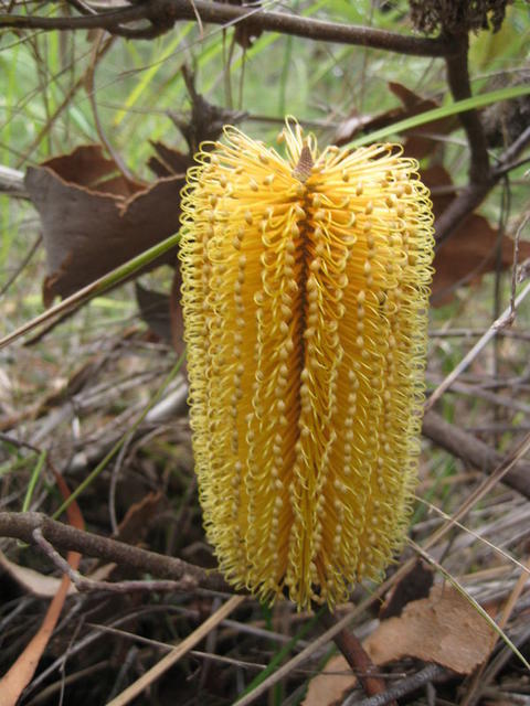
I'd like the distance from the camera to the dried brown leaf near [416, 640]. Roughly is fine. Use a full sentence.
The dried brown leaf near [416, 640] is at a depth of 31 cm.

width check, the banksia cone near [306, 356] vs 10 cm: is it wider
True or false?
False

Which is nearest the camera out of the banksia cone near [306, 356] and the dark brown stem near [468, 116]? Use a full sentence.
For the banksia cone near [306, 356] versus the dark brown stem near [468, 116], closer to the camera is the banksia cone.

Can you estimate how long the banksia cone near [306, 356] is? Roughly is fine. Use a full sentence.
Tip to tip, the banksia cone near [306, 356] measures about 15 cm.

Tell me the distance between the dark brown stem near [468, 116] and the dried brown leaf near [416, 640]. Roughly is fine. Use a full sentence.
The distance separating the dark brown stem near [468, 116] and the dried brown leaf near [416, 640] is roughly 19 cm.

